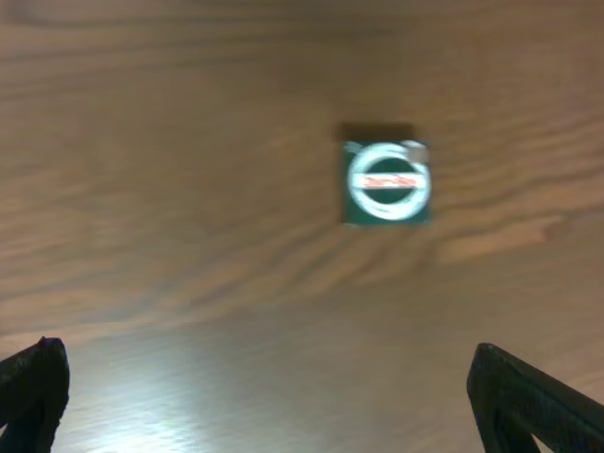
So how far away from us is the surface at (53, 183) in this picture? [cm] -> approximately 29.1 cm
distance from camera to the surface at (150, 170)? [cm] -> approximately 30.3 cm
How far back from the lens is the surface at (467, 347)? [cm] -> approximately 34.5 cm
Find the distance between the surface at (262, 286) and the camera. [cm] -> approximately 31.7 cm
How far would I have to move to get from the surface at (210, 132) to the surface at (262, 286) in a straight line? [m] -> approximately 0.126 m
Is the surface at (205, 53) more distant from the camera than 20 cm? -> yes
